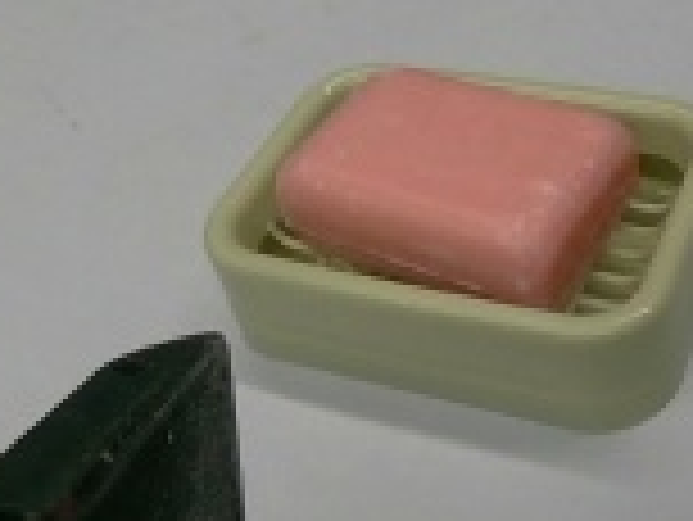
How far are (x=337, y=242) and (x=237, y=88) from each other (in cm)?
13.6

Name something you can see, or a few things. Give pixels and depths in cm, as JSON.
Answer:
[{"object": "cream soap dish", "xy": [654, 355], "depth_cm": 21.1}]

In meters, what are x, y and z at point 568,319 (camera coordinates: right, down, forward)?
(0.048, 0.013, 0.208)

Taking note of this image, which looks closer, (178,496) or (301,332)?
(178,496)

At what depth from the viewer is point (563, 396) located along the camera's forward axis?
8.61 inches

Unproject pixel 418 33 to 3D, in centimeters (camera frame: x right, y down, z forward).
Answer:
(2.8, -8.1, 36.3)

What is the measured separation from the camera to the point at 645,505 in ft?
0.675

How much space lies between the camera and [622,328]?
0.666 ft

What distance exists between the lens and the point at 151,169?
0.344 meters

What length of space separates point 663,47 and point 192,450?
0.275 meters

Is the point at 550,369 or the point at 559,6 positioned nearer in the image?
the point at 550,369

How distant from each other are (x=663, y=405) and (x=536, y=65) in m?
0.149

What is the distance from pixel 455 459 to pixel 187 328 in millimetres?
93

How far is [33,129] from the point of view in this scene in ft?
1.247

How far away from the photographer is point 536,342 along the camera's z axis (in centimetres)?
21.1

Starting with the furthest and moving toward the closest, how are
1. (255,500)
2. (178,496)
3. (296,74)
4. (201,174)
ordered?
(296,74)
(201,174)
(255,500)
(178,496)

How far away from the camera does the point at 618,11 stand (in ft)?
1.123

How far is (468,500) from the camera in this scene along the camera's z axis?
0.722 ft
